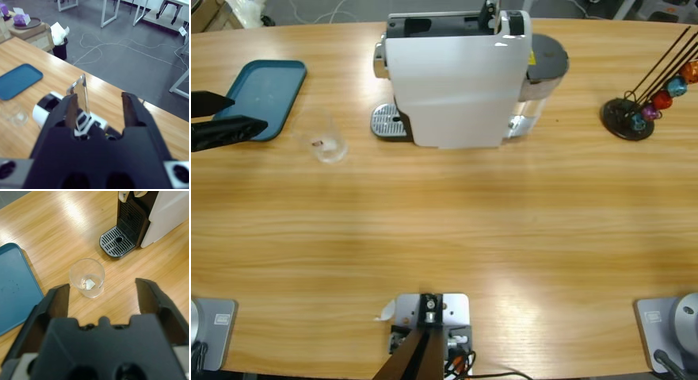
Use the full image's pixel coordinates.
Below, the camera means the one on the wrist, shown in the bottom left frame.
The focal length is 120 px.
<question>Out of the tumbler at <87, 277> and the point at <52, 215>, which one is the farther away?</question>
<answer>The point at <52, 215> is the more distant one.</answer>
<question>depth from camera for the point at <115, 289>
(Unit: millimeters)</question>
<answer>Depth: 306 millimeters.</answer>
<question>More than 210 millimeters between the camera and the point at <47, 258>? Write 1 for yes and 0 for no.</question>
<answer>1</answer>
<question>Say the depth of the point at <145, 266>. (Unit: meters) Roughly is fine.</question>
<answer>0.32 meters, roughly.</answer>
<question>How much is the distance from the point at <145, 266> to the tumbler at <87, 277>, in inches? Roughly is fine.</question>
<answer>Best guess: 6 inches.</answer>
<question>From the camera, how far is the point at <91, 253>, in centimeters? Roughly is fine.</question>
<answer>Around 34 centimeters.</answer>
